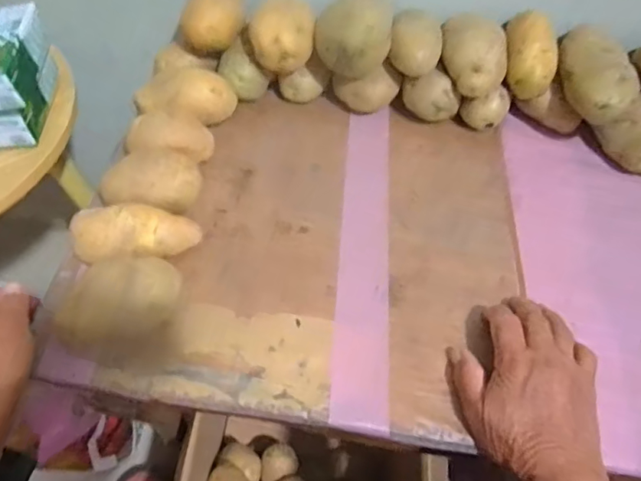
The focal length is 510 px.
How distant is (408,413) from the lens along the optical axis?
1.300ft

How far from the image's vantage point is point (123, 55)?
0.675 metres

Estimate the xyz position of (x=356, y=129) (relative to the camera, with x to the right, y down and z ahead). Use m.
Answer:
(0.041, -0.128, 0.592)

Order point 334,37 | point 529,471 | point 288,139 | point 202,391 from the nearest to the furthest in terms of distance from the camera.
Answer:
point 529,471 → point 202,391 → point 334,37 → point 288,139

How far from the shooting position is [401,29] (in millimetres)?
546

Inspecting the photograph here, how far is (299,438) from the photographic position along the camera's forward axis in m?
0.824

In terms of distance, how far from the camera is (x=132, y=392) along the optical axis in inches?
15.22

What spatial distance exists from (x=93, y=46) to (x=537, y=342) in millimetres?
646

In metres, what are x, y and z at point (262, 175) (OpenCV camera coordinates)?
(-0.061, -0.068, 0.533)

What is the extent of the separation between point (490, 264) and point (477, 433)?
165 mm

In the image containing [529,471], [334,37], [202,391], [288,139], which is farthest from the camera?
[288,139]

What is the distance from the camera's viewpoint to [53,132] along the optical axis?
512 mm

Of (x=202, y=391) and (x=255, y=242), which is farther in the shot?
(x=255, y=242)

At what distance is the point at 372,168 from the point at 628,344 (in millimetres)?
284

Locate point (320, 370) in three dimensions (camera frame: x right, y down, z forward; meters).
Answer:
(0.000, 0.103, 0.412)

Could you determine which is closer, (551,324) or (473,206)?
(551,324)

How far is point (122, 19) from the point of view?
641 millimetres

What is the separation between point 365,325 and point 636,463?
0.219 metres

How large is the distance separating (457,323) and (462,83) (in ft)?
0.859

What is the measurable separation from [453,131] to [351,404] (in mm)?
344

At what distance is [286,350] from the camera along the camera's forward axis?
418mm

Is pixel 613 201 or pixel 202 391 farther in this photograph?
pixel 613 201

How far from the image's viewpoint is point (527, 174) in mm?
579
